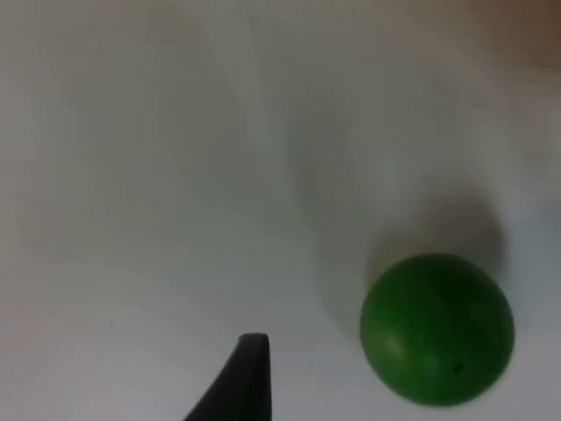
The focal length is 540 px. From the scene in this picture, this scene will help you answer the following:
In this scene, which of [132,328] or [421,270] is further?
[132,328]

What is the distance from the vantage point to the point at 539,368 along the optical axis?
180 mm

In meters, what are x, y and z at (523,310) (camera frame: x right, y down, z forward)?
(0.078, 0.030, 0.177)

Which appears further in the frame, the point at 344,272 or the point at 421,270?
the point at 344,272

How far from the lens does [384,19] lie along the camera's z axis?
0.537ft

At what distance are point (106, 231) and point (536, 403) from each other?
153 millimetres

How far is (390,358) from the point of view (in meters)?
0.147

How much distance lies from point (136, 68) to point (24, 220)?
0.194ft

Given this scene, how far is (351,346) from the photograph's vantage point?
17.8 centimetres

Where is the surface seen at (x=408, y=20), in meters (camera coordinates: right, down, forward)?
(0.037, -0.060, 0.164)

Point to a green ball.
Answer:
(436, 330)

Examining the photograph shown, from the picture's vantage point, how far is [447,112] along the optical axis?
0.168 m

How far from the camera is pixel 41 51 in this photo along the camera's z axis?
6.46 inches

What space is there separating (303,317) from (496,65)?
9.9 cm

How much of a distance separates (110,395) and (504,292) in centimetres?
13.3

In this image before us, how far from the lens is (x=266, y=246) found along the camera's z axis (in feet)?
0.568

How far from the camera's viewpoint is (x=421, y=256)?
0.158 metres
